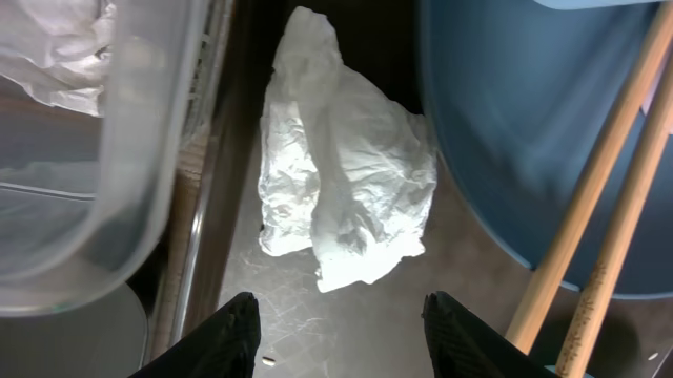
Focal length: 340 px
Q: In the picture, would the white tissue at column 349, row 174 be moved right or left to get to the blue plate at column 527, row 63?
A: right
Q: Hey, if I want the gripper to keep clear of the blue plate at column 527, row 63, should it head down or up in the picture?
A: down
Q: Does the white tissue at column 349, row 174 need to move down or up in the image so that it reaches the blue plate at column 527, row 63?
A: up
